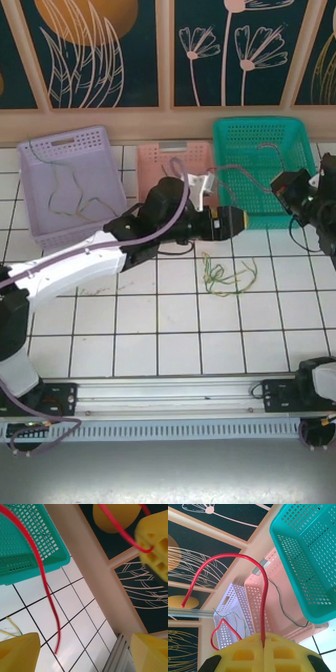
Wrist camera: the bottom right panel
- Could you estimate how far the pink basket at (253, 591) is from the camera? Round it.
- 56 centimetres.
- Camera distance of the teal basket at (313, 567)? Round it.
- 40 centimetres.
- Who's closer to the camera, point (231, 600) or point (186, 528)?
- Point (186, 528).
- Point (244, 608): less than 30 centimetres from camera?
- No.
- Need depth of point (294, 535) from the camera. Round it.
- 46 centimetres.
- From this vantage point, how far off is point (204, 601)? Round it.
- 86 centimetres.
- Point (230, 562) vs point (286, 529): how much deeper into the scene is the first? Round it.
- 18 centimetres.
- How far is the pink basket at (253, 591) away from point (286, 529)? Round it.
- 26 centimetres.
